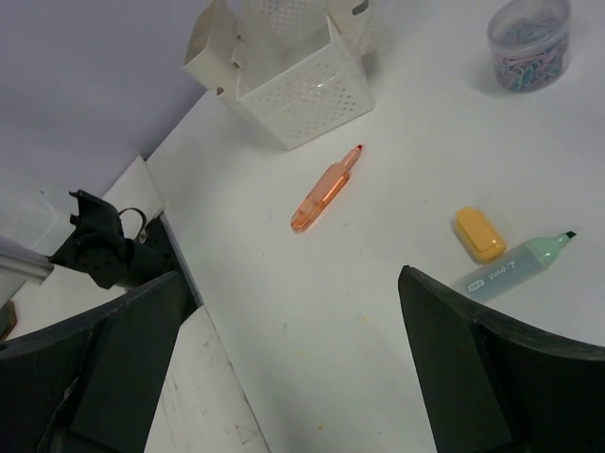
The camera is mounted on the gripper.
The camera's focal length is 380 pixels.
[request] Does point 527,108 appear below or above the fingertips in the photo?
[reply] Point 527,108 appears above the fingertips in the photo.
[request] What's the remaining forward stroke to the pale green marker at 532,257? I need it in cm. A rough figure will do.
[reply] 7 cm in the pointing direction.
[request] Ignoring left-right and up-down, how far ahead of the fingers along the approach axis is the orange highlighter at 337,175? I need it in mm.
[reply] About 221 mm along the axis.
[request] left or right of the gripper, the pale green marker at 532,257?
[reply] Going by the photo, right.
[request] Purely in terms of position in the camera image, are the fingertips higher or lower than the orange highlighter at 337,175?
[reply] In the camera image, the fingertips appear lower than the orange highlighter at 337,175.
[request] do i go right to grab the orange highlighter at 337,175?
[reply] yes
